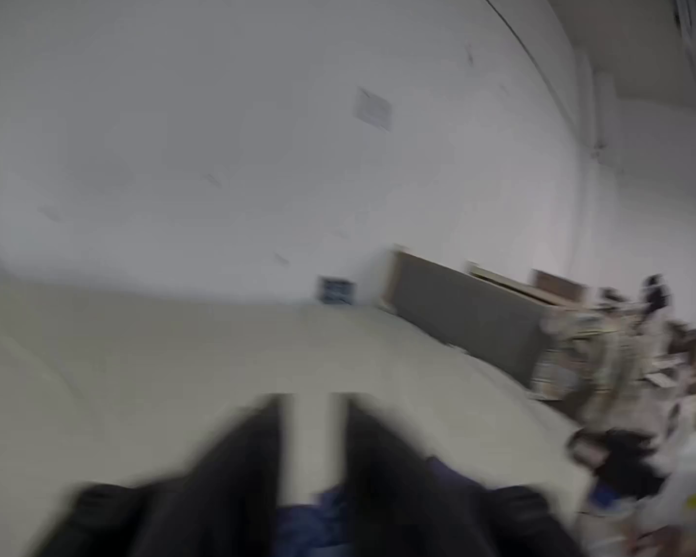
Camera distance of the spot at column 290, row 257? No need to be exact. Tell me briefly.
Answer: Roughly 122cm.
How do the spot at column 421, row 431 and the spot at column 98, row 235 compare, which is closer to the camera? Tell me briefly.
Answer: Going with the spot at column 421, row 431.
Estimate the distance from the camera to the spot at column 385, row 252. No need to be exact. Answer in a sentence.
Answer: It's about 150cm away.
